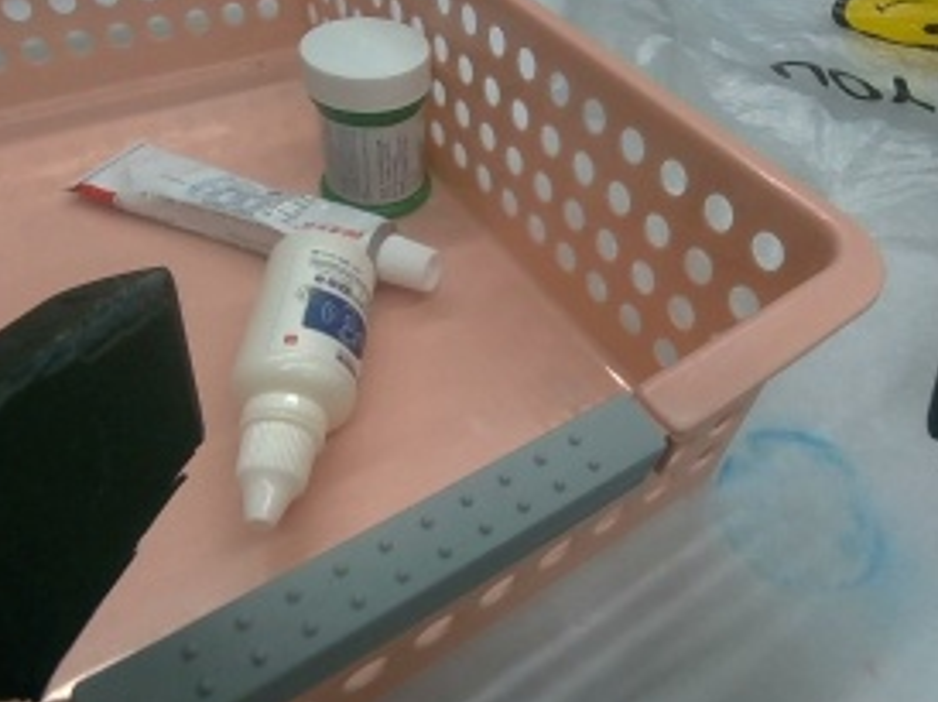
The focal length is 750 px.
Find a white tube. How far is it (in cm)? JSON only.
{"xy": [152, 183], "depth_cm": 24.3}
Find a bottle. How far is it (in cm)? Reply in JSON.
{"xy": [299, 364], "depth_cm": 17.9}
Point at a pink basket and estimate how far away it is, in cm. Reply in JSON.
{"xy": [655, 268], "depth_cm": 19.1}
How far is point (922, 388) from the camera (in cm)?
23.0
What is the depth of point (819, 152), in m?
0.304
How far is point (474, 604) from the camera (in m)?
0.149
